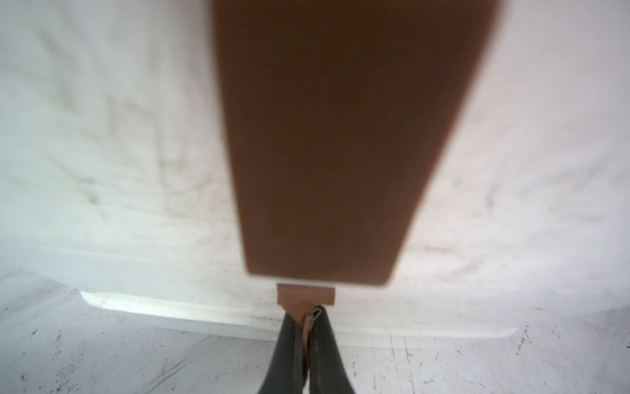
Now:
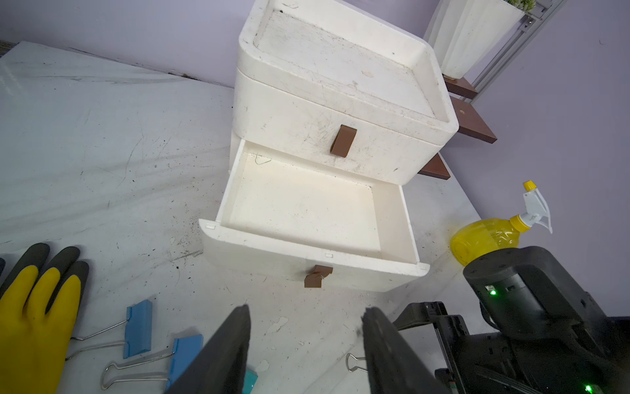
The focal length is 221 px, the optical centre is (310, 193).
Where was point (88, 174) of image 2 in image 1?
out of view
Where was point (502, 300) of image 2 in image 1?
moved
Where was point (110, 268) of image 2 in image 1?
out of view
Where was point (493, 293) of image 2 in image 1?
moved
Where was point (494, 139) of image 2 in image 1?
out of view
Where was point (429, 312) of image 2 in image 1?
out of view
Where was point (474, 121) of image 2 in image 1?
out of view
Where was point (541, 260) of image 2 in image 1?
moved
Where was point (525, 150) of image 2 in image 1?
out of view
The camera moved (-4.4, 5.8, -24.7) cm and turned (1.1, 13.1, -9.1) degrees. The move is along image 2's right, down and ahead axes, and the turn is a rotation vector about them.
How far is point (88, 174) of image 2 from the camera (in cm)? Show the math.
In image 1: out of view, so can't triangulate
Depth by eye ≈ 34.7 cm
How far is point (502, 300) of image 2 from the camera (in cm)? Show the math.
In image 1: it moved, so can't triangulate
Depth by eye ≈ 20.2 cm
